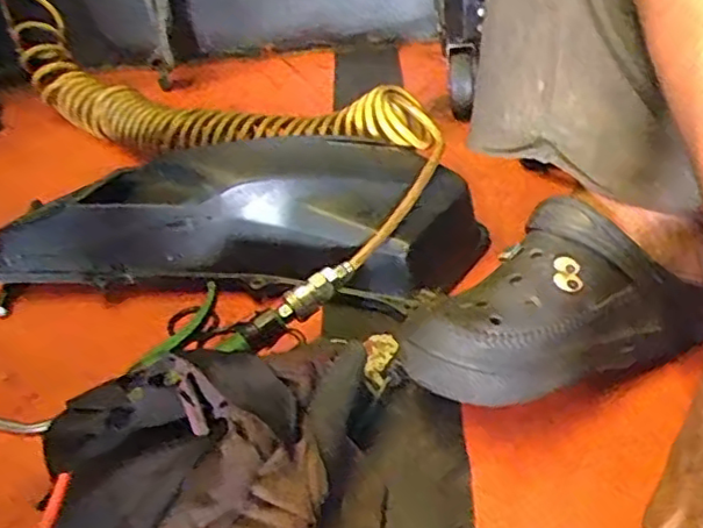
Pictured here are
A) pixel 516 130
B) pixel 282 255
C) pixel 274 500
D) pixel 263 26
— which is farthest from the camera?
pixel 263 26

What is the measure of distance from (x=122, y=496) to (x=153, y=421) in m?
0.049

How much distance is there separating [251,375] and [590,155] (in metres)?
0.273

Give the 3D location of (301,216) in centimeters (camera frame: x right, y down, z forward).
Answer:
(-3.9, -3.7, 56.3)

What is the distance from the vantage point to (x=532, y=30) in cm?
47.9

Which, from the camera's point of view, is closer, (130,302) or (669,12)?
(669,12)

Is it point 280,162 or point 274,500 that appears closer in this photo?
point 274,500

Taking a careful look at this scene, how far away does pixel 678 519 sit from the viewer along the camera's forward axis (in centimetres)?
25.3

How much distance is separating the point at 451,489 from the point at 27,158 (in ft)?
2.125

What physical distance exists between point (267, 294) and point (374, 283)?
0.091 meters

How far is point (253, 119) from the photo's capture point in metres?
0.752

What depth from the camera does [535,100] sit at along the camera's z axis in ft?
1.626

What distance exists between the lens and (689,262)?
1.588 feet

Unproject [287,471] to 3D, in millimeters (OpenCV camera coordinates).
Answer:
(-36, 117, 403)

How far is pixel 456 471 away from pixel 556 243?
160mm

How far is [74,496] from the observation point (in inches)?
16.57

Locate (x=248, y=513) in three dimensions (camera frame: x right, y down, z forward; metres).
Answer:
(-0.057, 0.137, 0.393)

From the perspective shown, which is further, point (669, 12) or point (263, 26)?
point (263, 26)

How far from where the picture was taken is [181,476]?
0.417m

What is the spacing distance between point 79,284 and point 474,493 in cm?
36.9

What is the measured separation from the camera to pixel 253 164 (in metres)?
0.592

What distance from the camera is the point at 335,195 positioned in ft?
1.863

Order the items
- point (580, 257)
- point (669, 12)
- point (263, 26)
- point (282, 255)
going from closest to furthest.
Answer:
point (669, 12) < point (580, 257) < point (282, 255) < point (263, 26)
